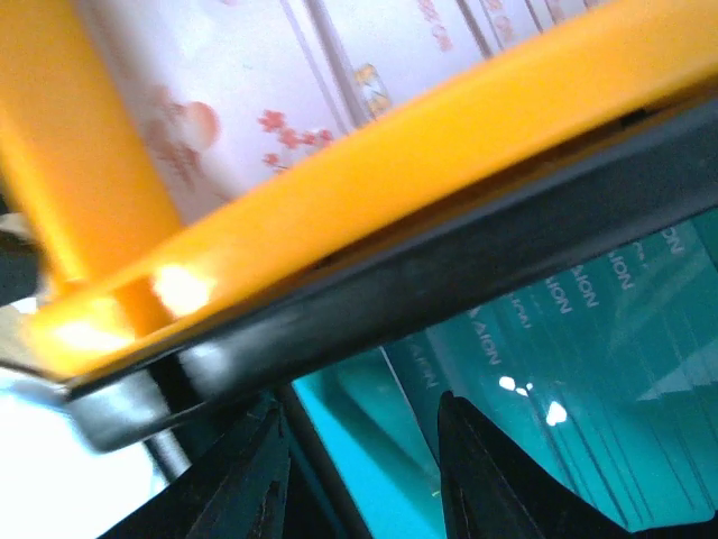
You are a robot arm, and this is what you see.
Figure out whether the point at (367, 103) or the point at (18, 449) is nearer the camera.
The point at (367, 103).

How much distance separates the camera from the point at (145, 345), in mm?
~72 mm.

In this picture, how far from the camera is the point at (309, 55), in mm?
~103 mm.

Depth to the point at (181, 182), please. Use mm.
~117 mm.

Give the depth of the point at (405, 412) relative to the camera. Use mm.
~120 mm.

